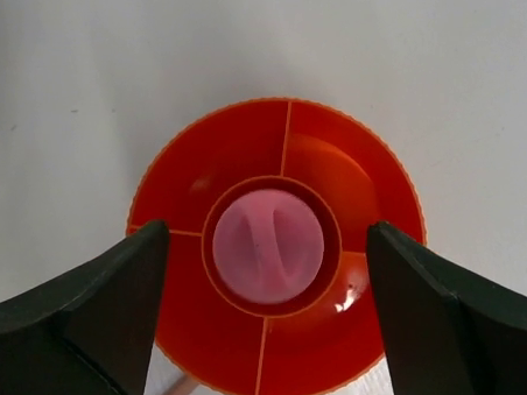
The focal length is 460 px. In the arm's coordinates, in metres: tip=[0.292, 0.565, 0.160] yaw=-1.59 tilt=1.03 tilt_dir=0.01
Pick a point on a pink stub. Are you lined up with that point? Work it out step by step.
Pink stub: pixel (268, 239)
Spot straight below the gripper: (269, 232)
Offset right in the image ≈ -0.001 m
Offset up in the image ≈ -0.003 m
Image right, in the arm's axes = (cos(yaw), sin(yaw)) = (cos(-1.59), sin(-1.59)) = (-0.019, -1.000)
Image up, in the arm's axes = (-sin(yaw), cos(yaw)) = (1.000, -0.019)
Move = offset right · image right + offset up · image up = -0.001 · (-0.019, -1.000) + (-0.003) · (1.000, -0.019) = (-0.003, 0.001) m
Target = tip + move = (0.292, 0.565) + (-0.003, 0.001) = (0.289, 0.566) m
Distance to move = √((-0.003)² + 0.001²) = 0.003 m
Lined up (within 0.02 m)? 0.003 < 0.02, so yes
